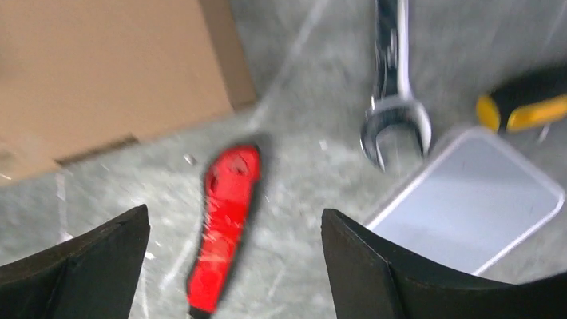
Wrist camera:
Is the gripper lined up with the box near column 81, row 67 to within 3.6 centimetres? No.
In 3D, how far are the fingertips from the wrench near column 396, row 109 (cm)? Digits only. 13
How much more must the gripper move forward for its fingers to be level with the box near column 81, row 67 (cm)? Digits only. 9
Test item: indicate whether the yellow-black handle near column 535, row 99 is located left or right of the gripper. right
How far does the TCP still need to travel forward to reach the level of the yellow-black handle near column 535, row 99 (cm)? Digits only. 6
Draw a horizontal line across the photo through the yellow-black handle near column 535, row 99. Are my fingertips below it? Yes.
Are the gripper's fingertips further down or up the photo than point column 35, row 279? Up.
